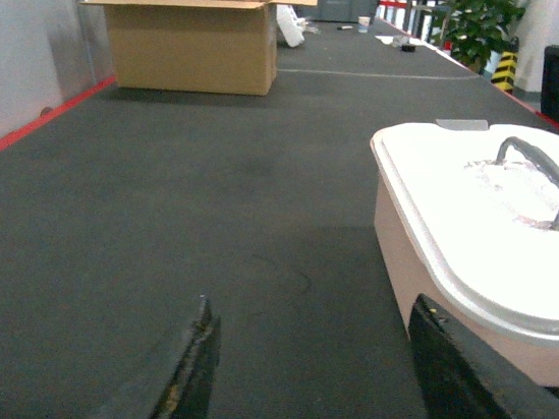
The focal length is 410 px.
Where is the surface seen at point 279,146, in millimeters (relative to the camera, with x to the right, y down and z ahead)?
(-1, -134, 881)

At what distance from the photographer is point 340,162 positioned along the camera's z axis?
82.1 cm

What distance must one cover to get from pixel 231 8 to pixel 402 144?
70.4 cm

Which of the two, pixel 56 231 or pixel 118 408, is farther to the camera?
pixel 56 231

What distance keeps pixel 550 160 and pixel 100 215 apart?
0.580m

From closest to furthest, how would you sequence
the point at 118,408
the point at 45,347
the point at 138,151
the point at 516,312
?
the point at 118,408 < the point at 516,312 < the point at 45,347 < the point at 138,151

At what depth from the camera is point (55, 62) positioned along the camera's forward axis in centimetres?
105.8

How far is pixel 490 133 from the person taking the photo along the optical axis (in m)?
0.508

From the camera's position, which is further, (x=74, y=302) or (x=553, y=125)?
(x=553, y=125)

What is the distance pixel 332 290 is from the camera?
1.622 ft

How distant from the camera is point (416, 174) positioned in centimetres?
41.3

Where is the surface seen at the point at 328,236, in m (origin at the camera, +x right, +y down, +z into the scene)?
(0.070, 0.039, 0.592)

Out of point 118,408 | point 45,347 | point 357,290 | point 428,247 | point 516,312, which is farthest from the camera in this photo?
point 357,290

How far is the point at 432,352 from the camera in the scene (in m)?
0.088

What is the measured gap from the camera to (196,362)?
8.1 centimetres

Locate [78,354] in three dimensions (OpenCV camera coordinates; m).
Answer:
(-0.201, 0.146, 0.404)

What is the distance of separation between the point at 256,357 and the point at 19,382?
223 millimetres

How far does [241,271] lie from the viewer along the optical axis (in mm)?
521

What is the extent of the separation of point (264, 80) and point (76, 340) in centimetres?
93.0

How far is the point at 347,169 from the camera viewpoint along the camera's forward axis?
79.3 cm

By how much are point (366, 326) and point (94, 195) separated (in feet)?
1.604

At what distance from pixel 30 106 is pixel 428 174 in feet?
3.101

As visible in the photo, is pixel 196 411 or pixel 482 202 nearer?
pixel 196 411
